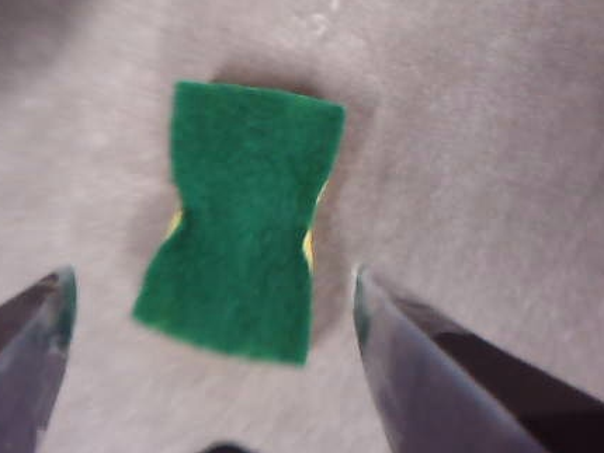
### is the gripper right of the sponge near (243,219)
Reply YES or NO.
NO

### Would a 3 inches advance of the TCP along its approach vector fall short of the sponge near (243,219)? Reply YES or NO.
YES

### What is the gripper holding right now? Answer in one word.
Nothing

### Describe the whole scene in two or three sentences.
A green, rough-looking pad that narrows in the middle, like a scouring sponge, lies on a pale greyish surface. Bits of yellow show along its sides. The blurry tips of a gripper's fingers reach in from the lower left and lower right.

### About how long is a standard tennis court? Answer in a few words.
About 24 metres (78 feet)

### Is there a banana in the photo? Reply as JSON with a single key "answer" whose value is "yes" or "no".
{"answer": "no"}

